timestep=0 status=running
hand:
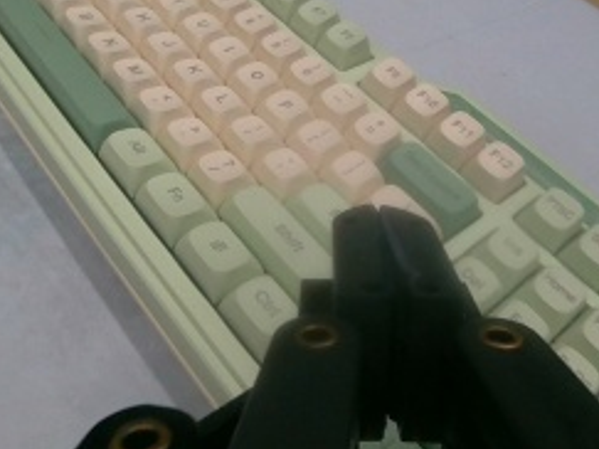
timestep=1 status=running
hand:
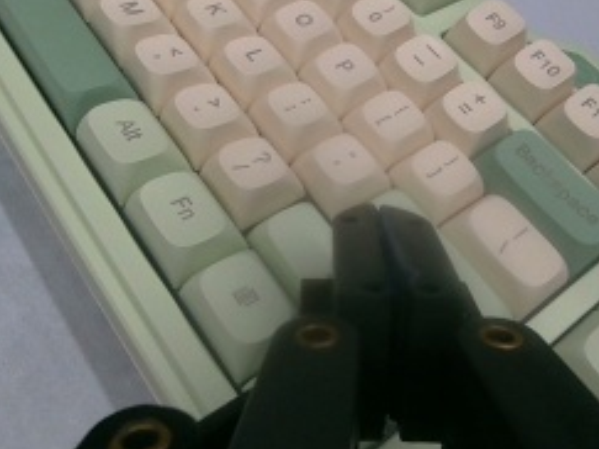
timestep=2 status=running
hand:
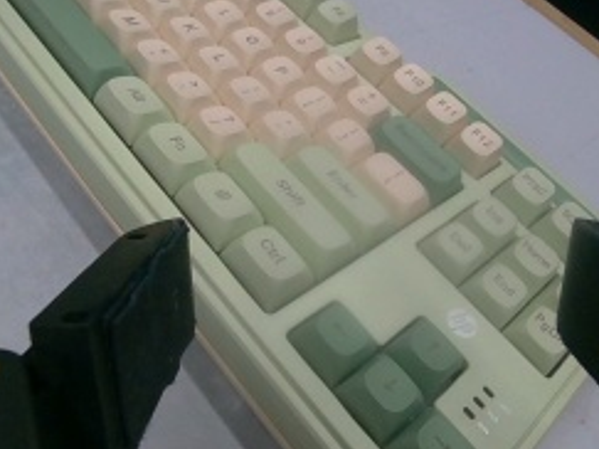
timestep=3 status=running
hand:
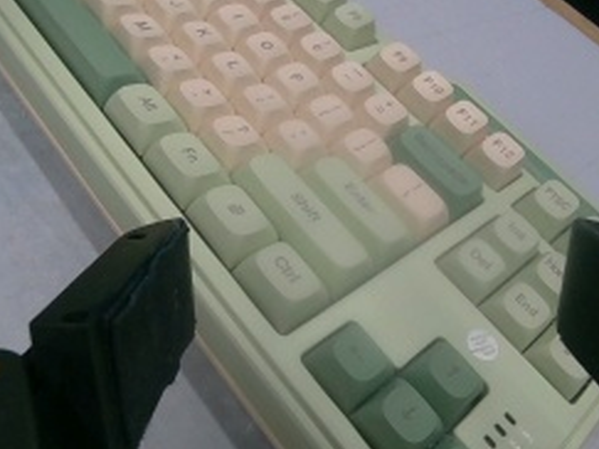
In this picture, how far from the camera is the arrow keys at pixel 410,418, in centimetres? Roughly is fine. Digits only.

13

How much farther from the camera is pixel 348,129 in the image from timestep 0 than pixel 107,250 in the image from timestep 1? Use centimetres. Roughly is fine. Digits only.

8

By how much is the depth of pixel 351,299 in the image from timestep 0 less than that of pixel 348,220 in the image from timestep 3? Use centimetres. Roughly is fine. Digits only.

9

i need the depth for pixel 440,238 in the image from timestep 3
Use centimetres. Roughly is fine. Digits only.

17

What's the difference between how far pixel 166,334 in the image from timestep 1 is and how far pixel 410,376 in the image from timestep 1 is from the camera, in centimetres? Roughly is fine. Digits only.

3

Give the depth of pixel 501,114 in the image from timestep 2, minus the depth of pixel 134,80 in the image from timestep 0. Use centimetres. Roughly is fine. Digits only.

10

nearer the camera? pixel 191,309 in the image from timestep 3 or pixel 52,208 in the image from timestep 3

pixel 191,309 in the image from timestep 3

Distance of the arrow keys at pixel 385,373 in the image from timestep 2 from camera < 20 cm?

yes

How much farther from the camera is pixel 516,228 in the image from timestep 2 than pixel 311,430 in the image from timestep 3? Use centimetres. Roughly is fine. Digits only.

6

